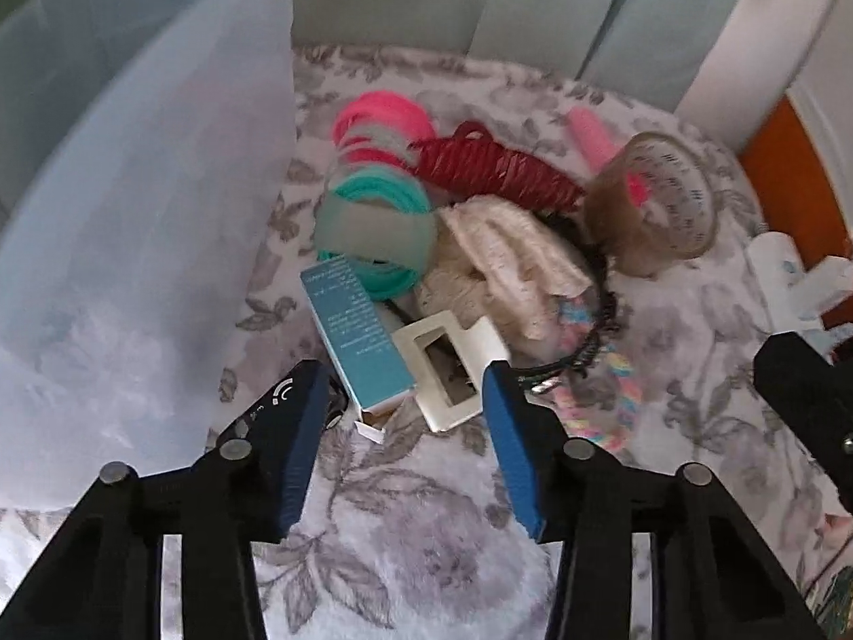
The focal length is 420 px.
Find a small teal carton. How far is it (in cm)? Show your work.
Position in the image: (371, 368)
Endpoints: (331, 358), (390, 335)
Size in pixels = √((390 − 331)² + (358 − 335)²) = 63 px
Actual size ≈ 2.6 cm
Distance from the camera = focal length × actual size ÷ size in pixels = 420 × 2.6 ÷ 63 = 17.3 cm
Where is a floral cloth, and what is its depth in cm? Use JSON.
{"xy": [405, 571], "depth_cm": 15.4}
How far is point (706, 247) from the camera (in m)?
0.201
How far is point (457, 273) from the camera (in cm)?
21.6
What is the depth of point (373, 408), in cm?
15.8
